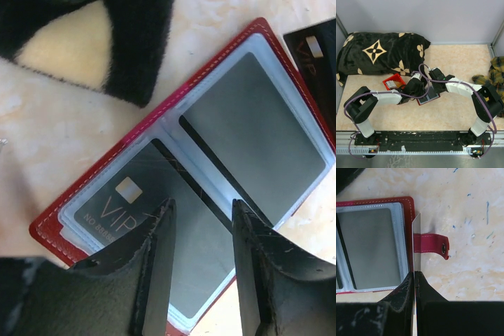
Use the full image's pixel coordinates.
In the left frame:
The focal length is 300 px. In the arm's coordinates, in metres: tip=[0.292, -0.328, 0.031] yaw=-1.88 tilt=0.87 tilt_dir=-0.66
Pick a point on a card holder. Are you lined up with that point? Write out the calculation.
Card holder: at (230, 126)
Where the gripper would land, going straight down: (194, 202)
Gap right in the picture ≈ 0.019 m
Gap up in the picture ≈ 0.041 m
Picture right, in the arm's axes = (cos(yaw), sin(yaw)) = (cos(-1.88), sin(-1.88)) = (-0.304, -0.953)
Picture up, in the arm's axes = (-sin(yaw), cos(yaw)) = (0.953, -0.304)
Move = gap right × picture right + gap up × picture up = 0.019 × (-0.304, -0.953) + 0.041 × (0.953, -0.304) = (0.033, -0.031) m
Target = tip + move = (0.292, -0.328) + (0.033, -0.031) = (0.325, -0.359) m
Distance to move = √(0.033² + (-0.031)²) = 0.045 m
Lined up (within 0.02 m)? 0.045 ≥ 0.02, so no
